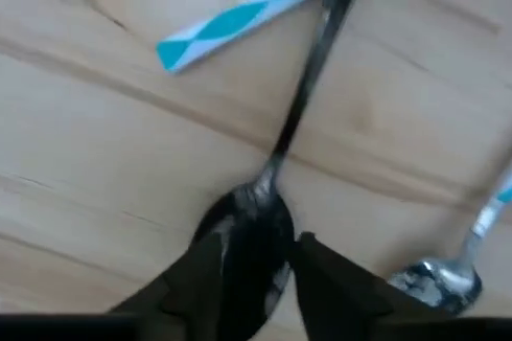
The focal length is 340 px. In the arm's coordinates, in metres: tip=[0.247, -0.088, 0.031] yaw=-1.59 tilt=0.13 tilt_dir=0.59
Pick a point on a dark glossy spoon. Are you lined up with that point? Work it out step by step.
Dark glossy spoon: at (255, 235)
Where the gripper would land: (254, 220)
Offset right in the image ≈ 0.000 m
Offset up in the image ≈ -0.006 m
Image right, in the arm's axes = (cos(yaw), sin(yaw)) = (cos(-1.59), sin(-1.59)) = (-0.019, -1.000)
Image up, in the arm's axes = (-sin(yaw), cos(yaw)) = (1.000, -0.019)
Move = offset right × image right + offset up × image up = 0.000 × (-0.019, -1.000) + (-0.006) × (1.000, -0.019) = (-0.006, 0.000) m
Target = tip + move = (0.247, -0.088) + (-0.006, 0.000) = (0.241, -0.088) m
Length of the move = √((-0.006)² + 0.000²) = 0.006 m
Lined up (within 0.02 m)? 0.006 < 0.02, so yes
